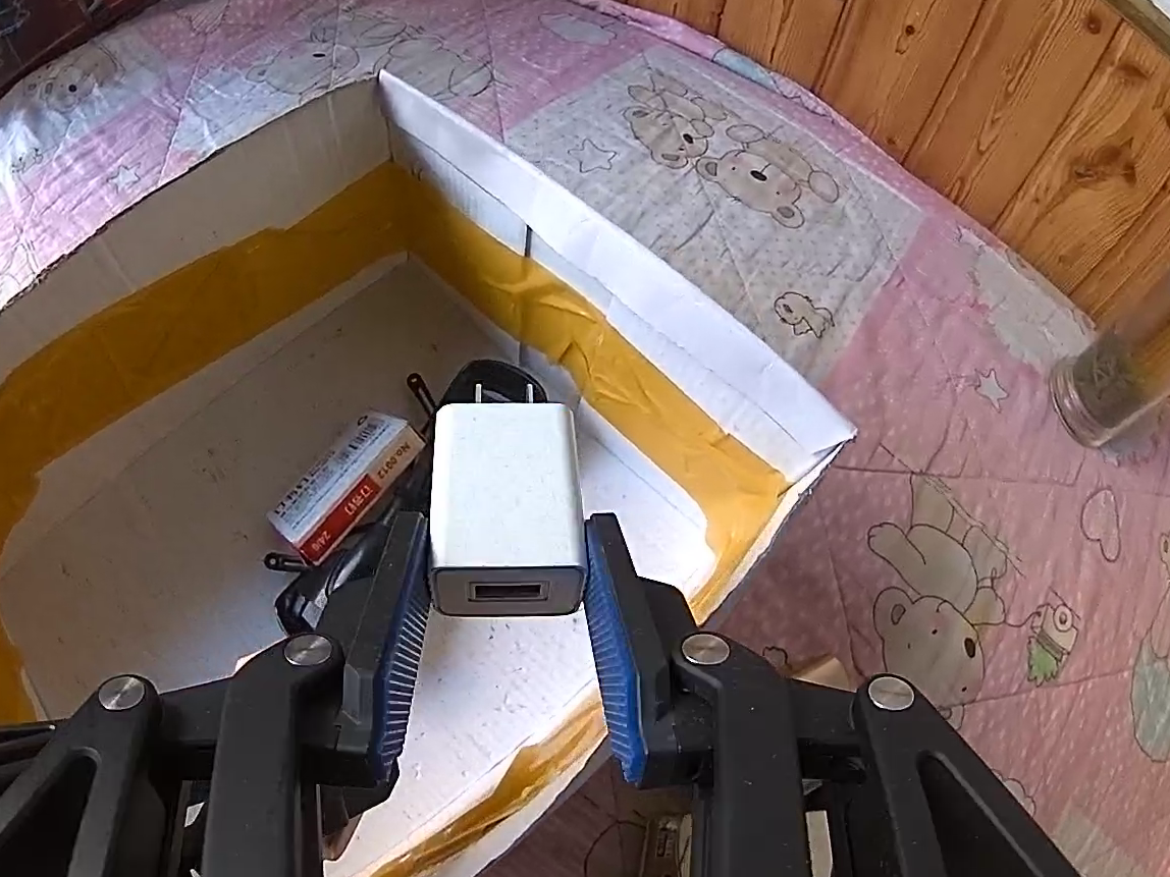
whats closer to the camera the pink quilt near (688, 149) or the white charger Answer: white charger
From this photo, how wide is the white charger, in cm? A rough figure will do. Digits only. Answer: 3
